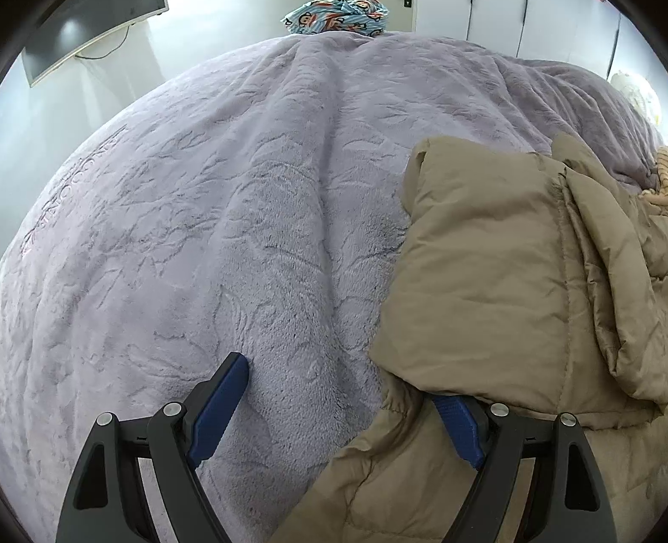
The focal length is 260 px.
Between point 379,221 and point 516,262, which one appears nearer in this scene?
point 516,262

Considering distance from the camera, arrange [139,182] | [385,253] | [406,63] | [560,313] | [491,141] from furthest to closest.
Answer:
1. [406,63]
2. [491,141]
3. [139,182]
4. [385,253]
5. [560,313]

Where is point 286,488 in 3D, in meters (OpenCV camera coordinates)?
(-0.020, 0.090, 0.081)

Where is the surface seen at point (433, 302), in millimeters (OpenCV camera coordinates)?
(39, 12, 97)

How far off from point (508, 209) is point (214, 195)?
0.182m

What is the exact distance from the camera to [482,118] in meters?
0.247

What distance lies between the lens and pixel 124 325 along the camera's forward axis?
0.403 feet

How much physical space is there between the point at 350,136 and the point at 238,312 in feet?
0.595

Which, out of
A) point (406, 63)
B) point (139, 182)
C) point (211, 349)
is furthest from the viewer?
point (406, 63)

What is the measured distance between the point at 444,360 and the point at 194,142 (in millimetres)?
275

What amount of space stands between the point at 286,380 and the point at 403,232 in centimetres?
10.6

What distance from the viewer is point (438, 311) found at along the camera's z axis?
0.311 feet

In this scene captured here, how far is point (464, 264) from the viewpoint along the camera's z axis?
0.100 metres

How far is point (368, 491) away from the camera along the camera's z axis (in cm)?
7.8

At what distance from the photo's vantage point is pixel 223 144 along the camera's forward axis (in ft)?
0.660

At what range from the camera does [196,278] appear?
13.5 centimetres

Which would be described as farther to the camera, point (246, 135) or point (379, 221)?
point (246, 135)

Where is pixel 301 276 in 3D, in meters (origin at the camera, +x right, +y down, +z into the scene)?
(-0.016, 0.003, 0.128)

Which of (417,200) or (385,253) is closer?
(417,200)

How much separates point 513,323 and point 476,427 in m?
0.045

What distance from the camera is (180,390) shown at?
10.5 cm

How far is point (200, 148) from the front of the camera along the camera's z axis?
0.205 metres

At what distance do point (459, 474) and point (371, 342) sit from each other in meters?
0.074
